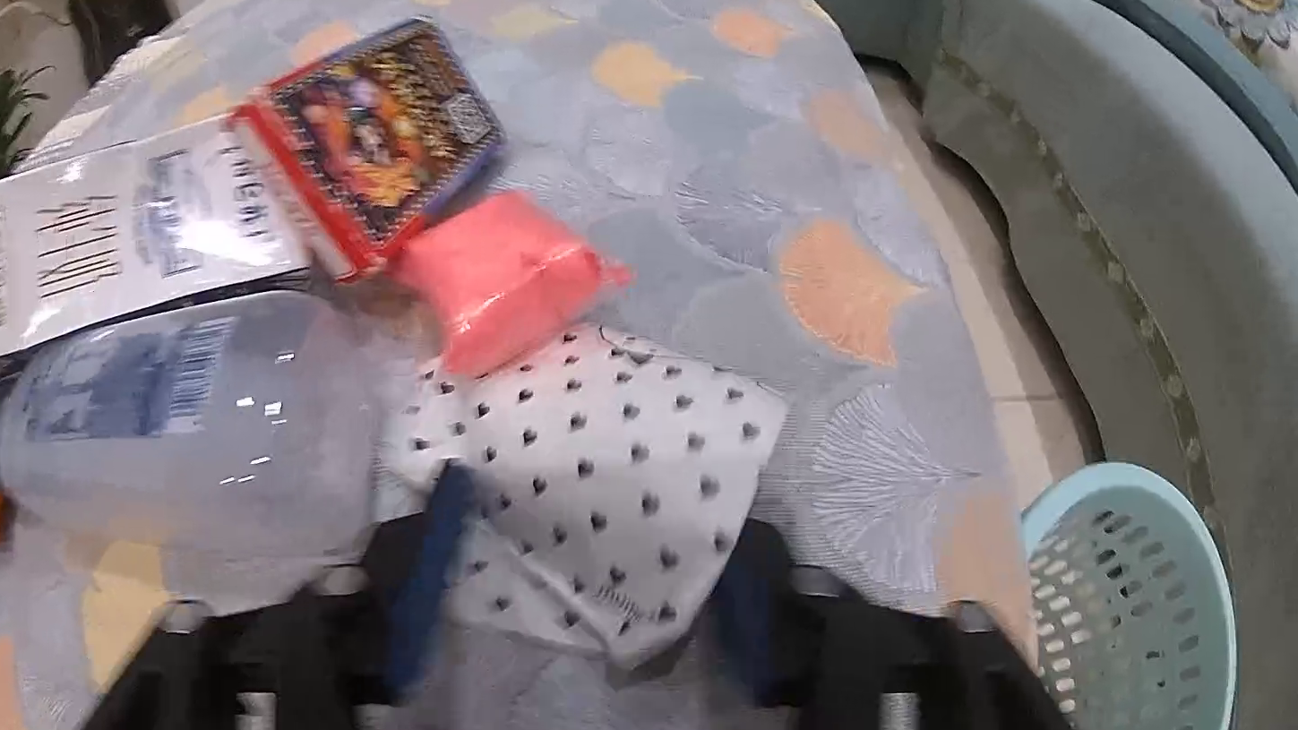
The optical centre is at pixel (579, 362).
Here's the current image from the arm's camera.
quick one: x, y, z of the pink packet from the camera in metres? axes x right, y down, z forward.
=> (-0.017, -0.015, 0.130)
